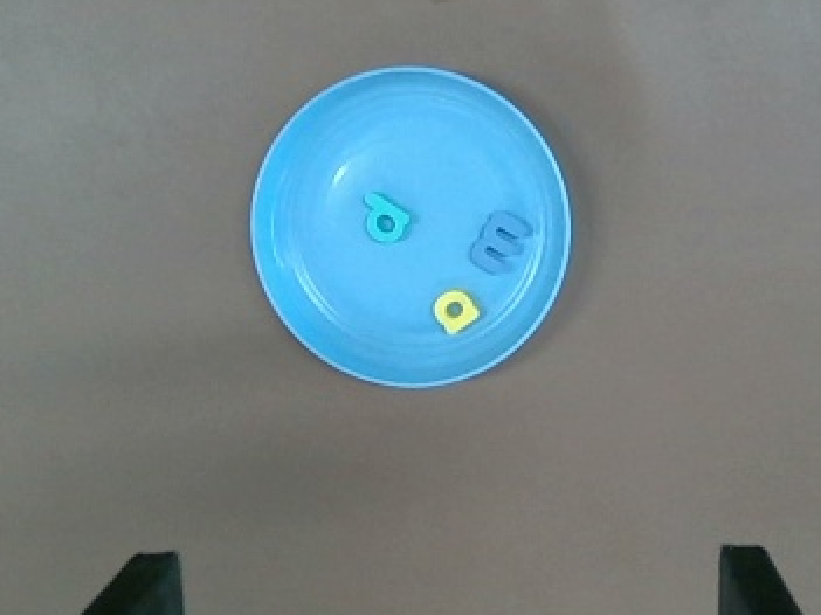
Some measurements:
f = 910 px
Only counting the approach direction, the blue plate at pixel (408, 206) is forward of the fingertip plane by 16 in.
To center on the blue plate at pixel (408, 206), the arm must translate left.
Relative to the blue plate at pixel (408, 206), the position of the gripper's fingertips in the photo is lower.
